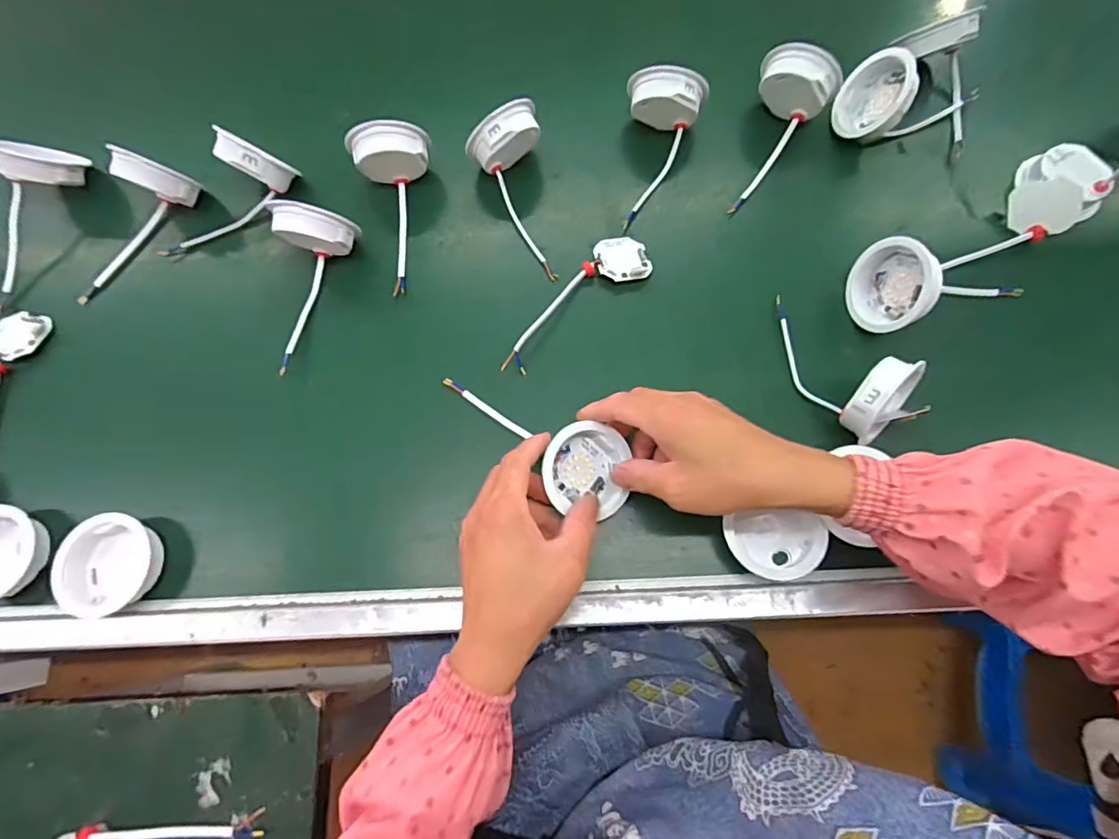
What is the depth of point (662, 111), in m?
0.43
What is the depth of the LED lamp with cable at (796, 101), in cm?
47.1
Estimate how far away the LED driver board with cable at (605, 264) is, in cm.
45.8
